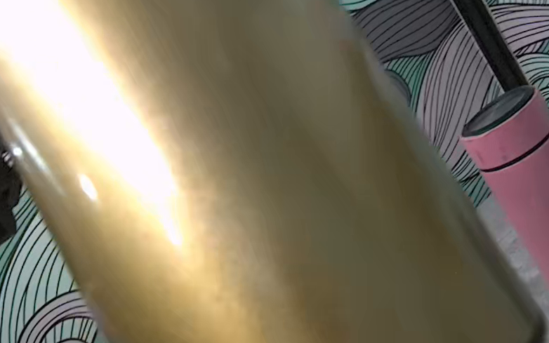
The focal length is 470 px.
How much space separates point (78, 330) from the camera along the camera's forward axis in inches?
26.66

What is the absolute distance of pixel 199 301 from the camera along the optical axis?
0.063 metres

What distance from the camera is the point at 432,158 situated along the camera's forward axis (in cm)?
7.5

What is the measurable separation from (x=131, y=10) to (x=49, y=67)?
1.4 centimetres

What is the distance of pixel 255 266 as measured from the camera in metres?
0.064

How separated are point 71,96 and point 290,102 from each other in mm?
31

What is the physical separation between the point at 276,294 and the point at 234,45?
3.4cm

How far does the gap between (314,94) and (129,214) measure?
3.1cm

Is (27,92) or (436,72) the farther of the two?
(436,72)

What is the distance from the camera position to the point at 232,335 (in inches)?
2.47

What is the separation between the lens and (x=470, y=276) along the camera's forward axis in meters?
0.066

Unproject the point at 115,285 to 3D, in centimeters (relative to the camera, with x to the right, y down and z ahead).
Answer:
(-2.2, 1.6, 6.9)

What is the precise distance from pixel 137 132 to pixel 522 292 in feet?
0.207

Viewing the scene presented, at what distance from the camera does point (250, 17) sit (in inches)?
2.92

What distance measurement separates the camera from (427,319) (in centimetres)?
6.2

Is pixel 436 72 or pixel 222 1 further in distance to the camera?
pixel 436 72

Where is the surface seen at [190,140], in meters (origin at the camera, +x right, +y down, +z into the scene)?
(-0.011, -0.004, 0.069)

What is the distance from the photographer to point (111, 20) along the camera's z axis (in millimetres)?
73

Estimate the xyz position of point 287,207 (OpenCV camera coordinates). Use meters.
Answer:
(0.002, 0.005, 0.066)
